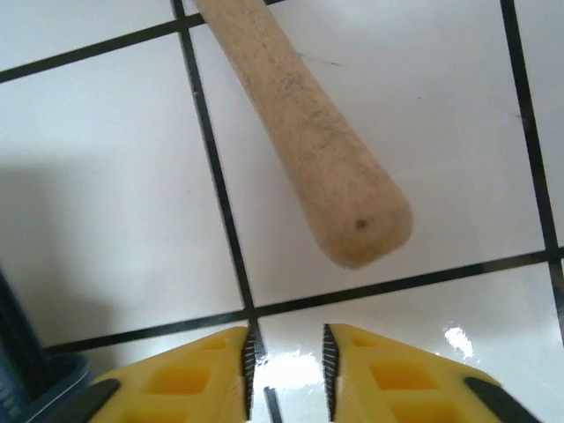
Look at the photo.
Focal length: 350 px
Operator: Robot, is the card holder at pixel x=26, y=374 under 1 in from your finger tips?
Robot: no
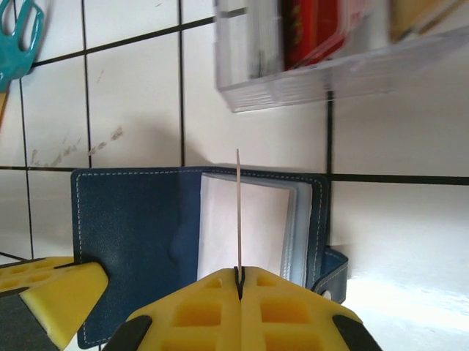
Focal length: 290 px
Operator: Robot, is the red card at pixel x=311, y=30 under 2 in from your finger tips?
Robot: no
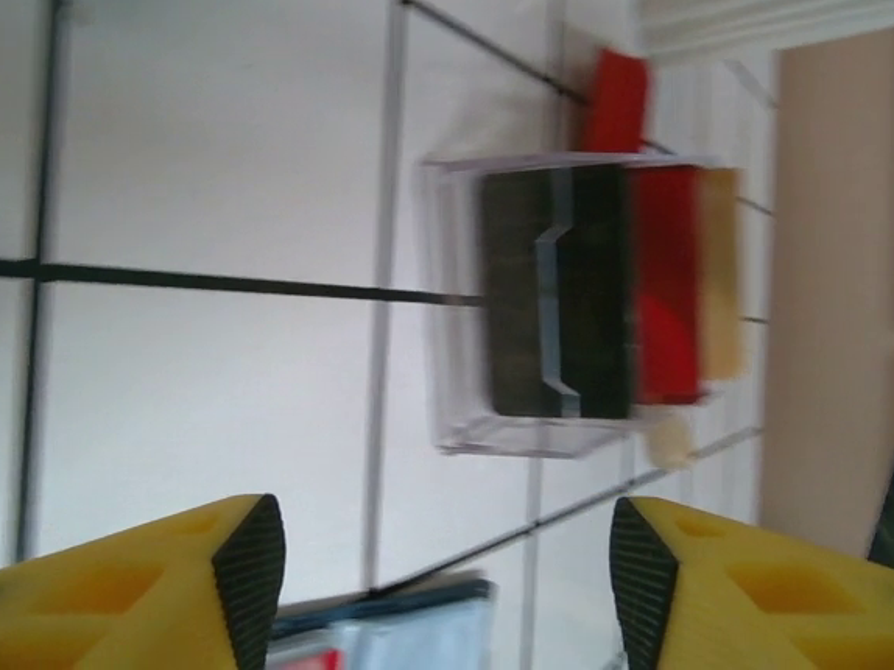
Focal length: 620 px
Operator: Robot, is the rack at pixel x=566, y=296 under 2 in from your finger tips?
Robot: no
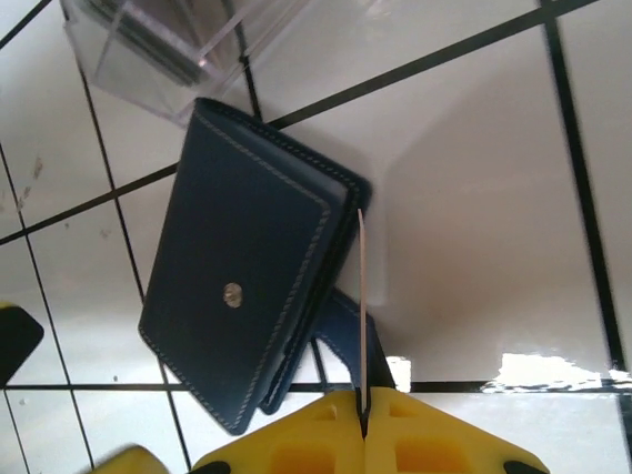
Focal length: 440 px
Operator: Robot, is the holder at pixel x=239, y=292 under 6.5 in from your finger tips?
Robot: yes
